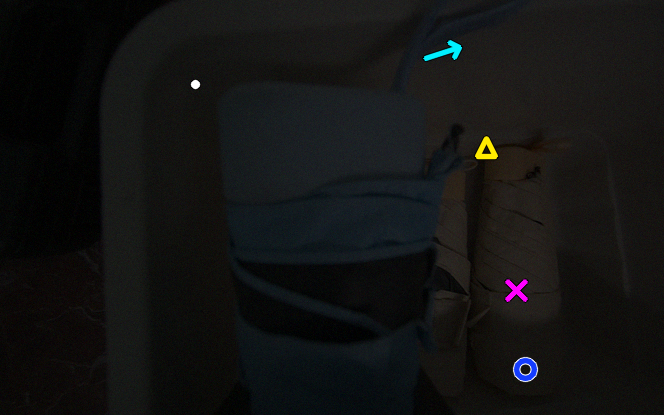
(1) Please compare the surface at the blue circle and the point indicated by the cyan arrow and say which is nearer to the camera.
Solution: The point indicated by the cyan arrow sits closer.
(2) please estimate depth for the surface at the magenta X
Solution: 0.161 meters or so.
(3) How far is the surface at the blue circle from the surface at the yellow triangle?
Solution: I get 0.150 meters.
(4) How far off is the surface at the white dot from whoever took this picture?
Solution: Maybe 0.078 meters.
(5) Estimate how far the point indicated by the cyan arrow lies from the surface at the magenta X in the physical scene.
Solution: Looks like 0.158 meters.
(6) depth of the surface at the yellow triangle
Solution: Roughly 0.185 meters.
